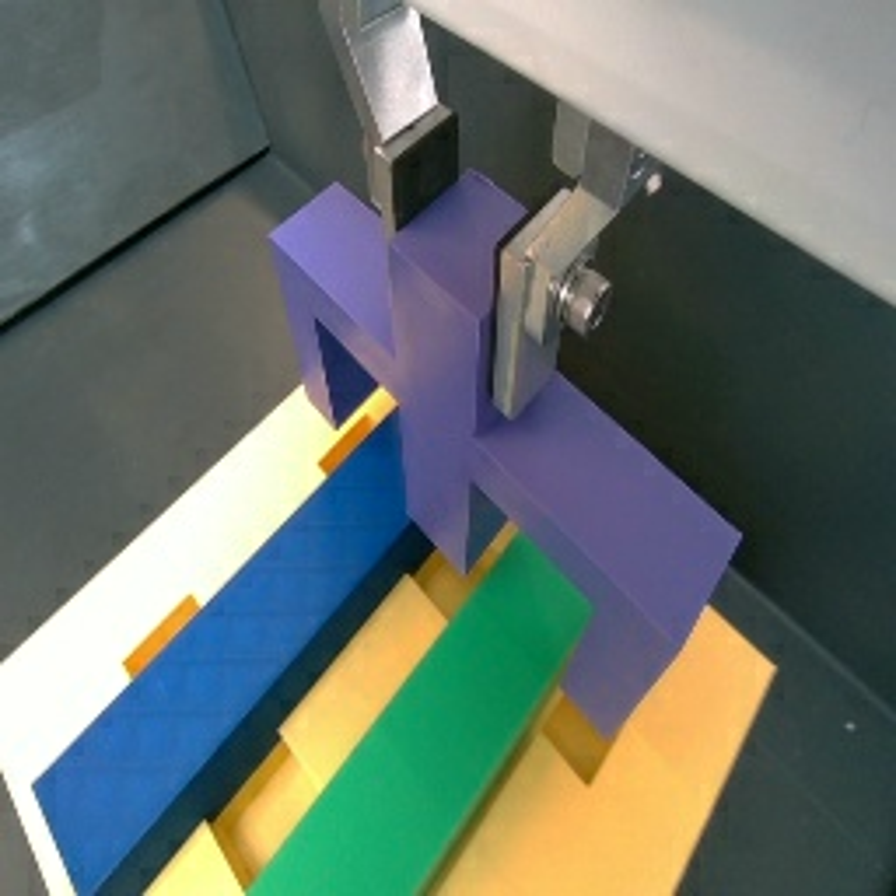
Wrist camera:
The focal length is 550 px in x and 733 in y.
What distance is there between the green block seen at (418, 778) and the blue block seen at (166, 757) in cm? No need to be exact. 8 cm
